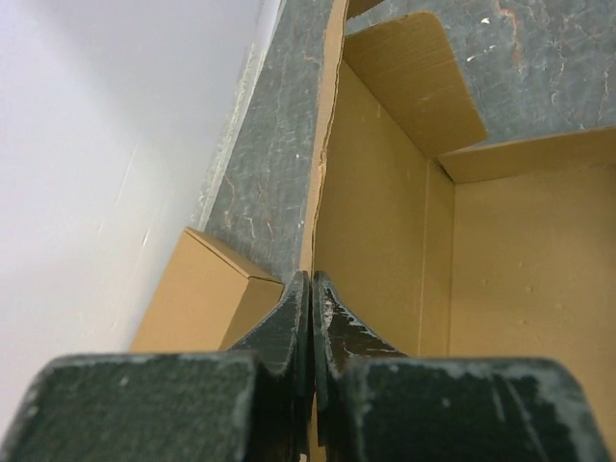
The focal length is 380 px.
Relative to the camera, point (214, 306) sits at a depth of 49 cm.
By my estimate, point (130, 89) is 53 cm from the camera.
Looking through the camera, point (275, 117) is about 61 cm away.
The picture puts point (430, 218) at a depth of 33 cm.
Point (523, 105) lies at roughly 38 cm from the camera.
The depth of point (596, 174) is 32 cm.
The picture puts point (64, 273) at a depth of 52 cm.
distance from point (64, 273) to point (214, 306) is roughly 22 cm
